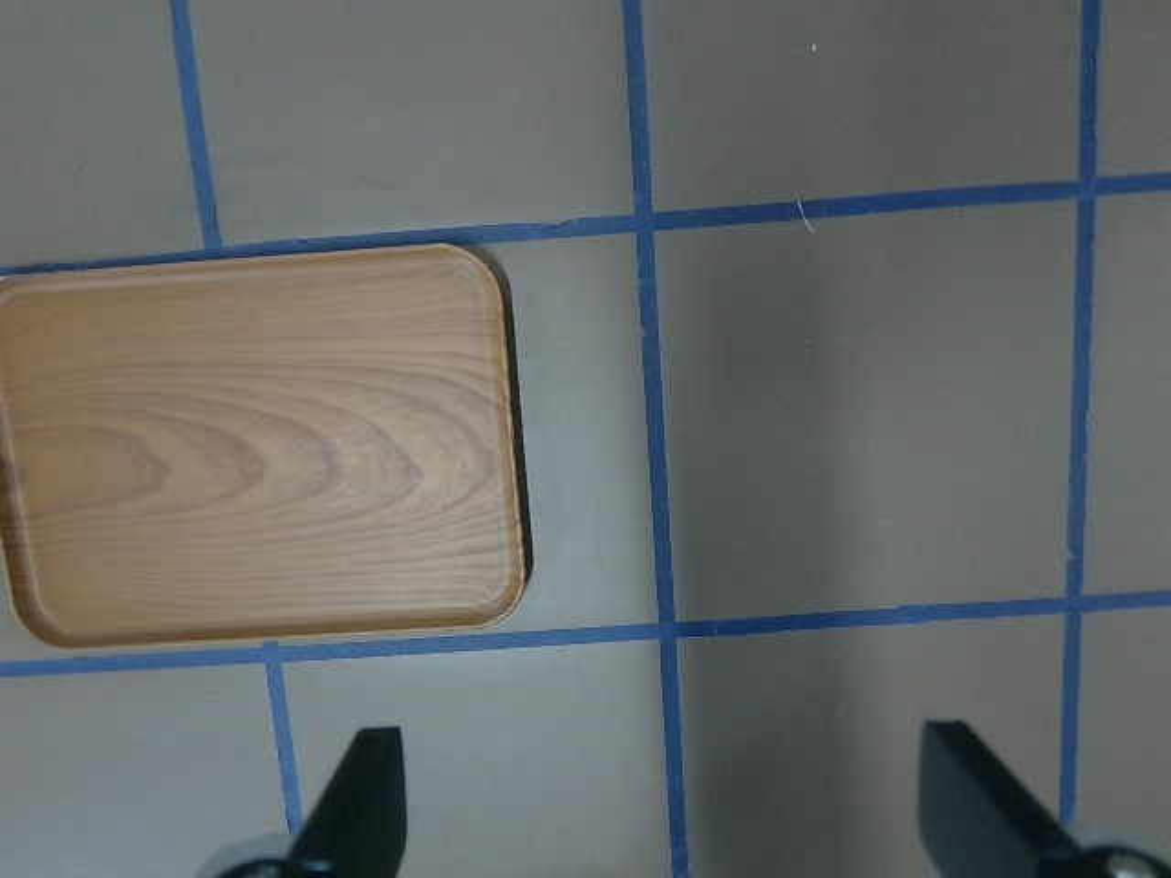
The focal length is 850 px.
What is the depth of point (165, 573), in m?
0.50
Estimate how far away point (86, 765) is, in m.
0.53
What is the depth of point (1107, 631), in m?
0.50
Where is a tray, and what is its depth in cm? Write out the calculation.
Position in the image: (253, 447)
Endpoints: (246, 261), (268, 635)
Size in the image = sqrt((268 - 246)^2 + (635 - 261)^2) = 375 px
Real size ≈ 22.0 cm
Distance = focal length * real size / size in the image = 850 * 22.0 / 375 = 49.9 cm
